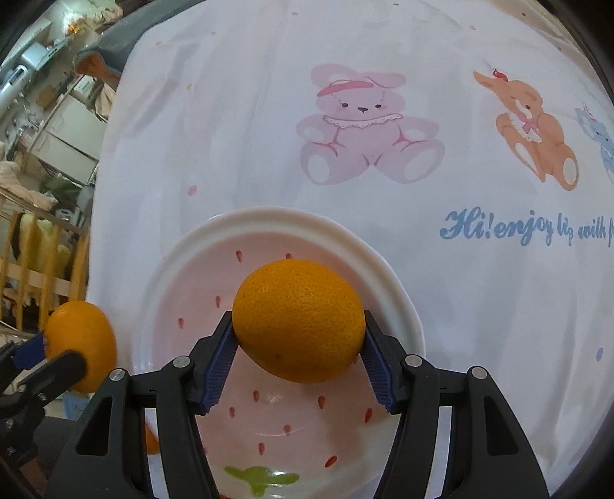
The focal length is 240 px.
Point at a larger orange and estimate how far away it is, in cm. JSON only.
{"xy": [297, 314], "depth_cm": 8.9}
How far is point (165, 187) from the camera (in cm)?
20.0
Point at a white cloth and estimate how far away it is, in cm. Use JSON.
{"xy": [218, 87], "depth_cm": 22.0}
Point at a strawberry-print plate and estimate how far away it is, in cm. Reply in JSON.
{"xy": [276, 437], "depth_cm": 12.2}
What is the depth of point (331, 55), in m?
0.187
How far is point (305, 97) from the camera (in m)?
0.180
